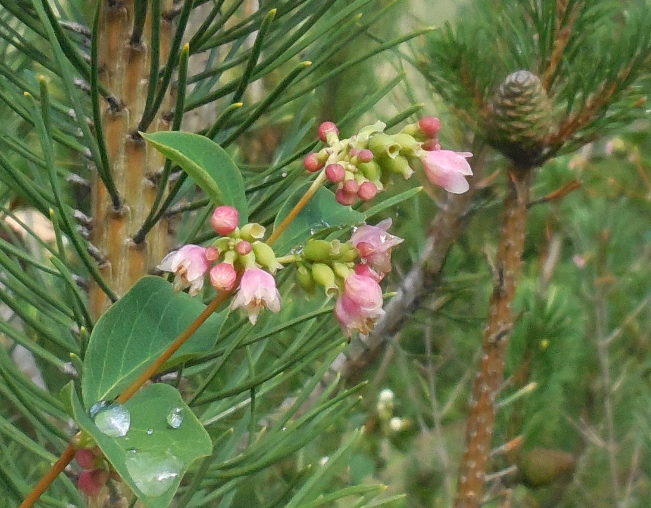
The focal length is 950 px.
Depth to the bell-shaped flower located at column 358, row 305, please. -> It's roughly 129mm from the lens.
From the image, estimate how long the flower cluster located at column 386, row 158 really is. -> My estimate is 23mm.
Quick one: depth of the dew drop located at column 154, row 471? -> Looks like 117mm.
